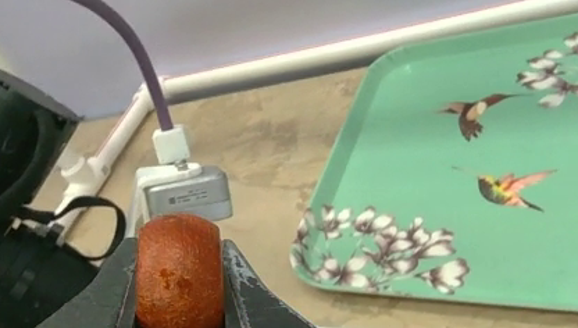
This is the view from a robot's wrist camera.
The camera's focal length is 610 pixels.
From where the camera is, is the surface at column 178, row 256 the more distant one compared to the surface at column 423, row 241? Return a boolean.
false
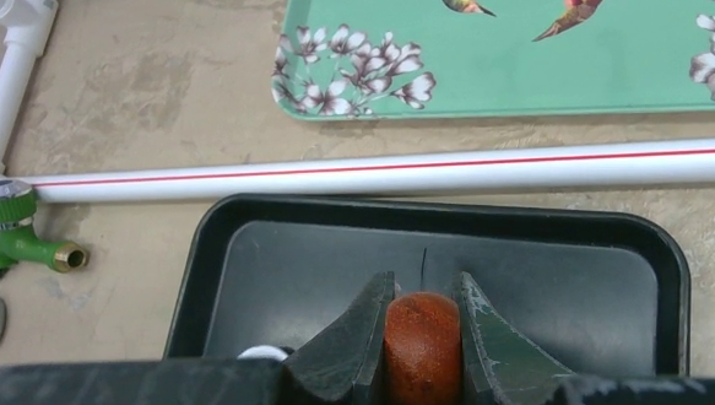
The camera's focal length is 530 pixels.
From where the camera is, is the surface at column 85, row 242 the more distant one compared to the surface at column 25, row 4? Return a boolean.
false
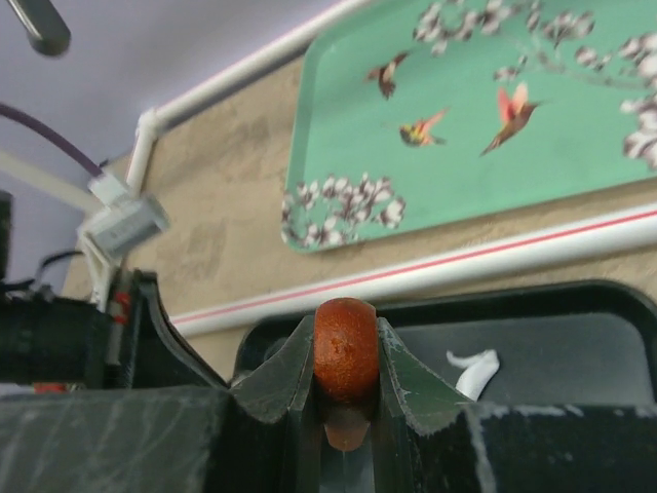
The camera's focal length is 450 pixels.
From where the camera is, is the surface at column 280, row 125 the more distant one compared to the surface at column 403, row 255? Return a boolean.
true
